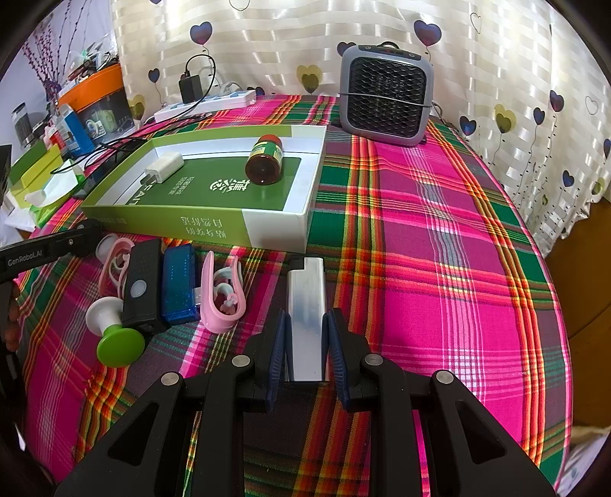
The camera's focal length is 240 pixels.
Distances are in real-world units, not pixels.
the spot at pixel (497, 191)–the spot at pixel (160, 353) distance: 14.8 in.
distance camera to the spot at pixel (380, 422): 2.0 in.
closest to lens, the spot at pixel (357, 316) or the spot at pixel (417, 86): The spot at pixel (357, 316).
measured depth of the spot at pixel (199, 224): 5.9 in.
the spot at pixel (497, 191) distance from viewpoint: 8.5 in.
